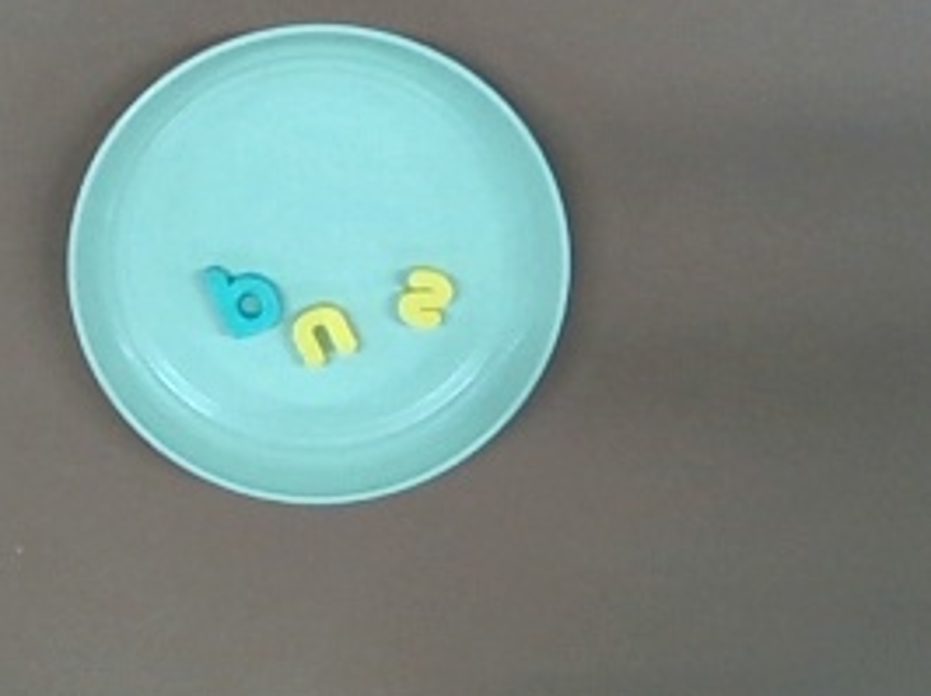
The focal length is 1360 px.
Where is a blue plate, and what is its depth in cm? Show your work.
Location: (316, 225)
Edge pixels: (71, 264), (568, 264)
Apparent size = 568 - 71 = 497 px
Actual size ≈ 19.7 cm
Distance from the camera = focal length × actual size / apparent size = 1360 × 19.7 / 497 = 53.9 cm
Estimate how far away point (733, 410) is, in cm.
57.9
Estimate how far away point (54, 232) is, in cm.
55.7
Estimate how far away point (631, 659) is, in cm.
61.3
